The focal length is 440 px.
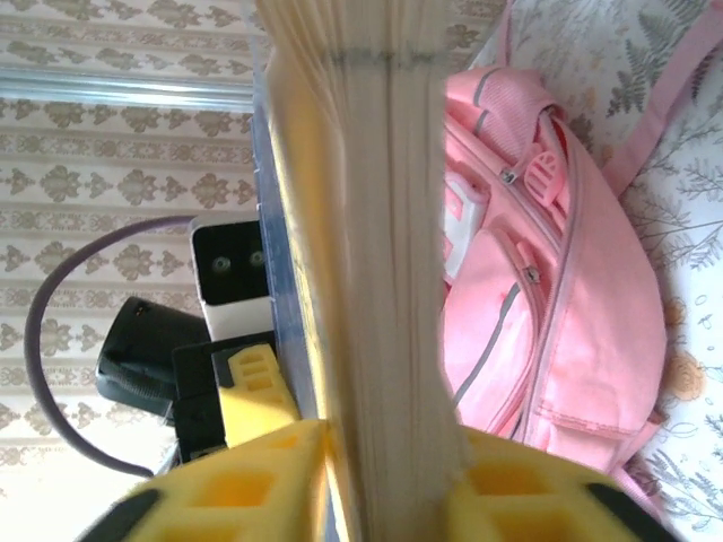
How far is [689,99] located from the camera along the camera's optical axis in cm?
26.3

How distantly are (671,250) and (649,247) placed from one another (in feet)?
0.061

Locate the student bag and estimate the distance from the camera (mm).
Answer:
(542, 282), 343 mm

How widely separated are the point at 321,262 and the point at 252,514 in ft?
0.115

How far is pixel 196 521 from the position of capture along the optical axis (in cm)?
5.8

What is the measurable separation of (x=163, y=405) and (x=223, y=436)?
0.087m

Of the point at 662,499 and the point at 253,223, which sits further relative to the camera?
the point at 662,499

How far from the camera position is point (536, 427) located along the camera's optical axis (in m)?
0.293

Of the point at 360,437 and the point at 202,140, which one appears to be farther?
the point at 202,140

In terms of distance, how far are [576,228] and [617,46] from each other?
156 mm

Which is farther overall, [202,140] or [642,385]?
[202,140]

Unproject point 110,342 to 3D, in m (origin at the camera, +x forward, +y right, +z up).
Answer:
(0.264, -0.154, -0.044)

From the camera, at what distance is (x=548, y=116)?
0.339 m

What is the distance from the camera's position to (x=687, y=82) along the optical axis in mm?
264

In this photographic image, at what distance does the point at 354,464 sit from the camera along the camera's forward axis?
66 mm

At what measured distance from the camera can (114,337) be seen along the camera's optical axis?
26.6cm

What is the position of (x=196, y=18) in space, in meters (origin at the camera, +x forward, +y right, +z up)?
(0.625, -0.242, 0.361)

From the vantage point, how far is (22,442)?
0.760 m
